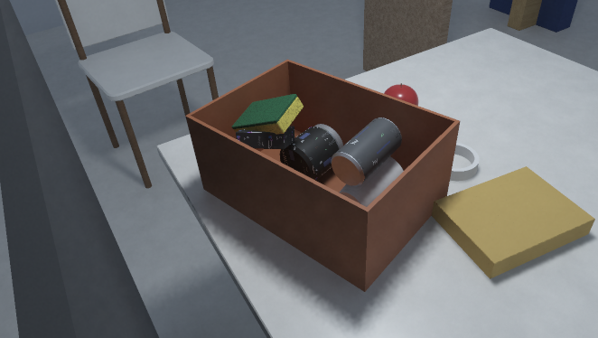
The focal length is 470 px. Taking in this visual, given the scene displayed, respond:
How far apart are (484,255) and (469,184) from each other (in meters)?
0.202

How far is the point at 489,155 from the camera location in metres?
0.941

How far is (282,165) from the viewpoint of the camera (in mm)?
689

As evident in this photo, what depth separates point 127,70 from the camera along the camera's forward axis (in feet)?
6.136

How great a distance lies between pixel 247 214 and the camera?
849 millimetres

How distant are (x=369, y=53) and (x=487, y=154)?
1.752 metres

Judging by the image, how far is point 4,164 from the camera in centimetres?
29.0

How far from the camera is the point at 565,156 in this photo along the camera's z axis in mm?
924

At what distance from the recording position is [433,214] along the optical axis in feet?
2.681

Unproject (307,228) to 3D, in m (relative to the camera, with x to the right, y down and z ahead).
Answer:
(0.014, 0.091, 0.730)

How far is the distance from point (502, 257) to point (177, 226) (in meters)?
1.374

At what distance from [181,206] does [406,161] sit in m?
1.257

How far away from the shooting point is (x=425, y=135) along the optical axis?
806mm

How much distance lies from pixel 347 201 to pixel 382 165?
8.17 inches

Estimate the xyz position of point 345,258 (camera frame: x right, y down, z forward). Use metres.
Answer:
(0.069, 0.133, 0.702)

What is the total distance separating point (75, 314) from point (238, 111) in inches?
27.78

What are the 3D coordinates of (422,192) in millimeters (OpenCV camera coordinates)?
(196, 38, 741)

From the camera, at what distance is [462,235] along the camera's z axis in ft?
2.463
